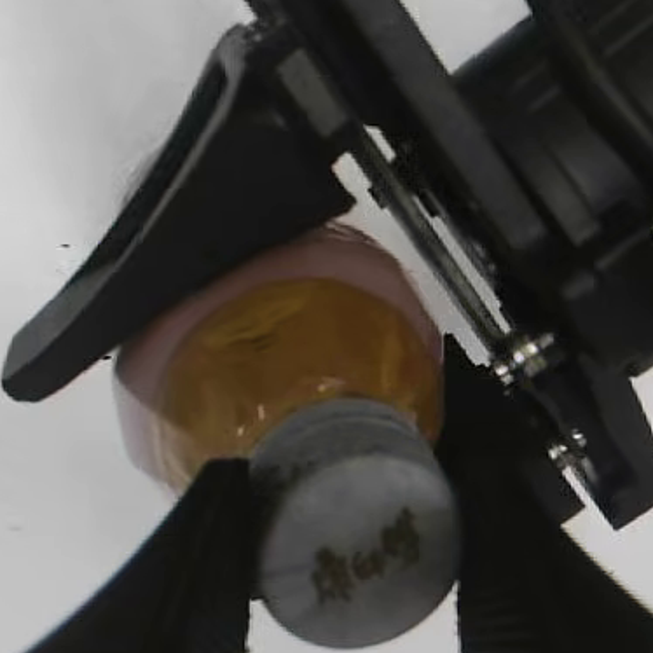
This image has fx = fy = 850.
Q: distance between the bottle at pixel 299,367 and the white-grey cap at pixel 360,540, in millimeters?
Best guess: 34 millimeters.
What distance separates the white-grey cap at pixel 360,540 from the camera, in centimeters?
I'd say 10.6 centimeters.
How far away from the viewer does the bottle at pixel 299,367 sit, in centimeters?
Roughly 13.2 centimeters.
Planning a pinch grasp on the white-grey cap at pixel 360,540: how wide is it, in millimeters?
It measures about 24 millimeters.
